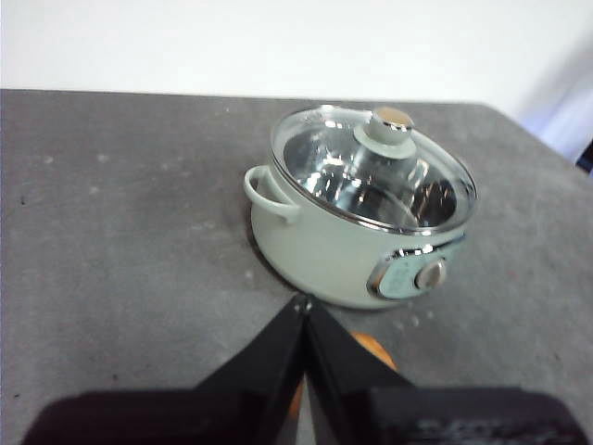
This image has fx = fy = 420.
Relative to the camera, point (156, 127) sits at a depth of 66.0 cm.
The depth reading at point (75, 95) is 67.4 cm.
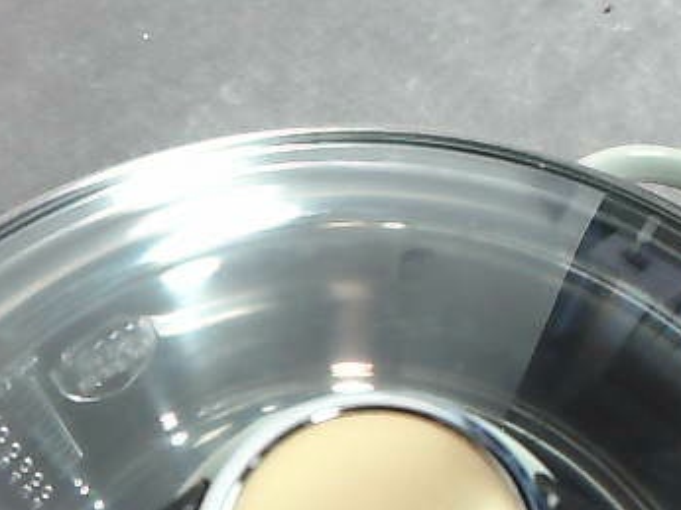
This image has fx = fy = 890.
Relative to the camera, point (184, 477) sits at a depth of 22.1 cm.
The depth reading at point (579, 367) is 22.2 cm.
